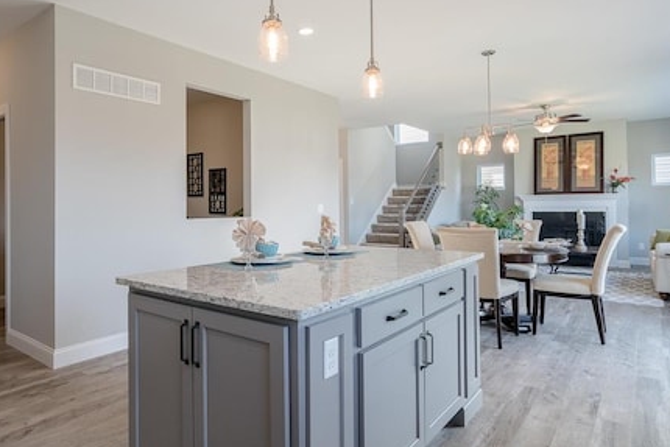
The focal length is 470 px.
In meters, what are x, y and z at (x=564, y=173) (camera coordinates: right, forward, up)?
(4.30, 9.49, 0.97)

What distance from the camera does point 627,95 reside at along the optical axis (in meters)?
6.98

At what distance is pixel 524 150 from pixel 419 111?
315cm

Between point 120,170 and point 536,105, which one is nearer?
point 120,170

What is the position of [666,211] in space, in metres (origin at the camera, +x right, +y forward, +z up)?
(5.91, 9.27, 0.26)

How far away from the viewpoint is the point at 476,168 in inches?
427

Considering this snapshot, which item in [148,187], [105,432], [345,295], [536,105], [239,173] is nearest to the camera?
[345,295]

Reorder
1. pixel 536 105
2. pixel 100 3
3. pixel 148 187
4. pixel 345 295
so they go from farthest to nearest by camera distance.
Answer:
pixel 536 105
pixel 148 187
pixel 100 3
pixel 345 295

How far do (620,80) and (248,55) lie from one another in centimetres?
456

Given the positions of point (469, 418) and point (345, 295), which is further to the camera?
point (469, 418)

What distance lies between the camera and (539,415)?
2.88 metres

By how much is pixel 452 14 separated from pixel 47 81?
316cm

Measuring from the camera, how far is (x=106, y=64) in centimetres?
355

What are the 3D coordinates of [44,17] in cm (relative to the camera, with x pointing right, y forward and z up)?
(-224, 333, 159)

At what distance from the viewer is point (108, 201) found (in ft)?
11.8

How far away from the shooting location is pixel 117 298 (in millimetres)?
3713

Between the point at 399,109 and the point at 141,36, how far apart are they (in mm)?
4518

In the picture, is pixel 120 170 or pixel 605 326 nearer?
pixel 120 170

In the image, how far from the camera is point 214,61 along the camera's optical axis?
4.49 meters

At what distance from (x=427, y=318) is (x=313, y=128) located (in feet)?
13.6

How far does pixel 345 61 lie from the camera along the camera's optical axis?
4.84 meters

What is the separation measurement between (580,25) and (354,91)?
270 cm

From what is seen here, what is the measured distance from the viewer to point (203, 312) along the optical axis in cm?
163
